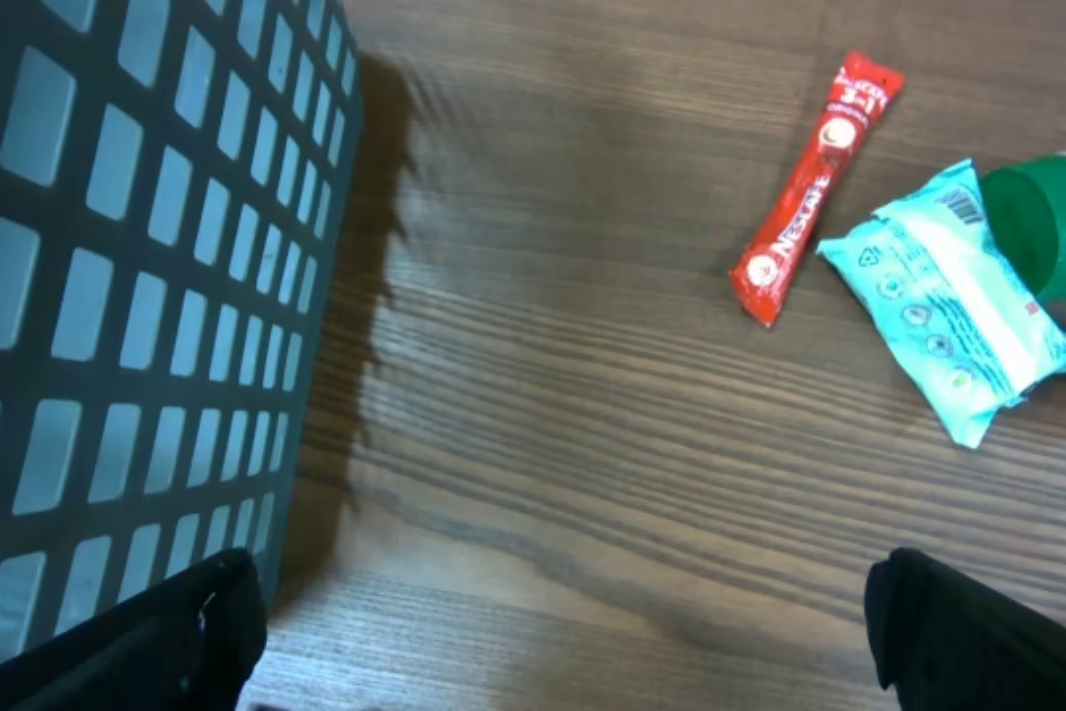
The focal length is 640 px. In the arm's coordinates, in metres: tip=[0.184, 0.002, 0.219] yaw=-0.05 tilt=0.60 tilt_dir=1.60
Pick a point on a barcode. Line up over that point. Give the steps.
Barcode: at (960, 204)
Going straight down, the gripper lands at: (595, 489)
Offset right in the picture ≈ 0.171 m
Offset up in the picture ≈ 0.135 m
Picture right, in the arm's axes = (cos(yaw), sin(yaw)) = (cos(-0.05), sin(-0.05)) = (0.999, -0.050)
Picture up, in the arm's axes = (-sin(yaw), cos(yaw)) = (0.050, 0.999)
Move = offset right × picture right + offset up × picture up = 0.171 × (0.999, -0.050) + 0.135 × (0.050, 0.999) = (0.178, 0.126) m
New position = tip + move = (0.184, 0.002) + (0.178, 0.126) = (0.362, 0.128) m
Length of the move = √(0.178² + 0.126²) = 0.218 m
Lined up before moving (within 0.02 m)? 0.218 ≥ 0.02, so no
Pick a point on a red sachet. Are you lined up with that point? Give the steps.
Red sachet: at (869, 85)
Going straight down, the gripper lands at: (595, 489)
Offset right in the picture ≈ 0.144 m
Offset up in the picture ≈ 0.210 m
Picture right, in the arm's axes = (cos(yaw), sin(yaw)) = (cos(-0.05), sin(-0.05)) = (0.999, -0.050)
Picture up, in the arm's axes = (-sin(yaw), cos(yaw)) = (0.050, 0.999)
Move = offset right × picture right + offset up × picture up = 0.144 × (0.999, -0.050) + 0.210 × (0.050, 0.999) = (0.154, 0.203) m
New position = tip + move = (0.184, 0.002) + (0.154, 0.203) = (0.338, 0.205) m
Length of the move = √(0.154² + 0.203²) = 0.255 m
Lined up (within 0.02 m)? 0.255 ≥ 0.02, so no
